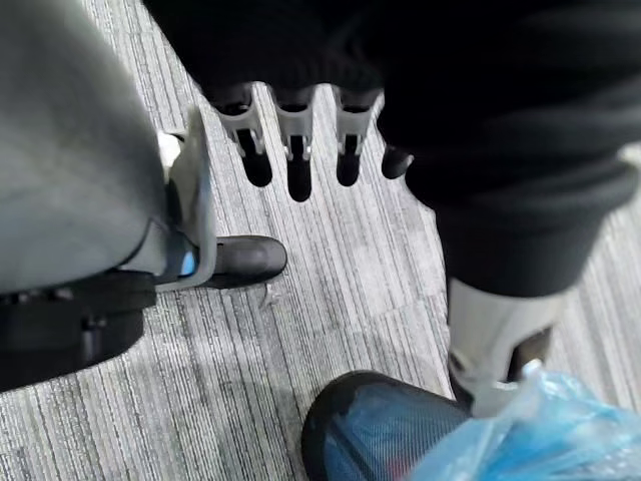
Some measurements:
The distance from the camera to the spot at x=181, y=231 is 0.13 m.
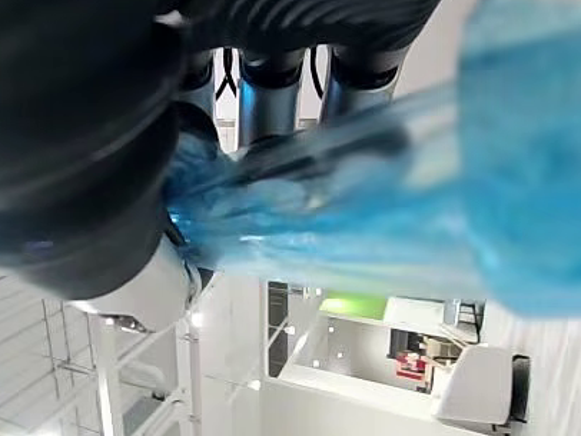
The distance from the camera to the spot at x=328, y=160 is 0.10 m.
